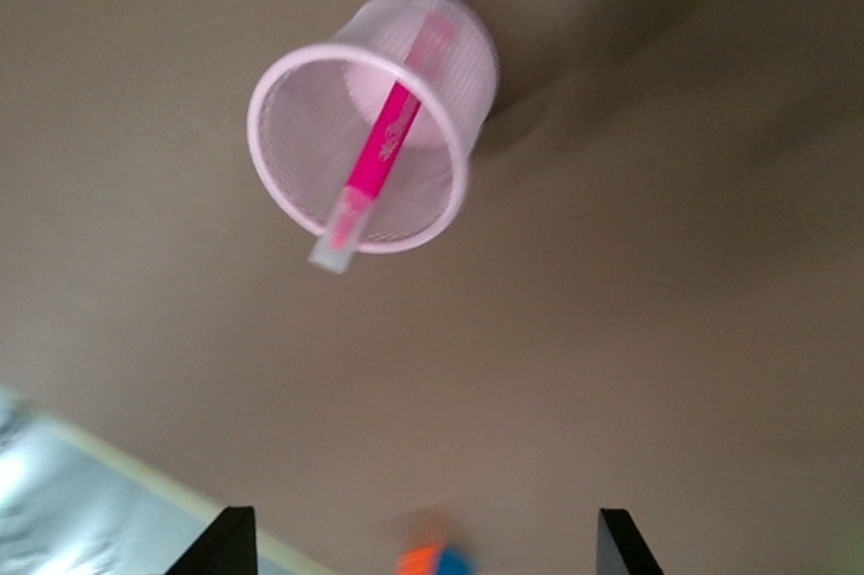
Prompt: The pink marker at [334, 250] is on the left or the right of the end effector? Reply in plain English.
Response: The lateral correction needed for the pink marker at [334, 250] is to the left.

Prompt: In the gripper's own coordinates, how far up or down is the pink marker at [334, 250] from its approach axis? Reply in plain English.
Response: For the arm to point straight at the pink marker at [334, 250], its up/down shift in the gripper frame is 0.077m up.

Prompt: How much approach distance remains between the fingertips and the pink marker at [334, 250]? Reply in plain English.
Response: In the gripper's forward direction, the gap from the tips to the pink marker at [334, 250] measures 0.090m.

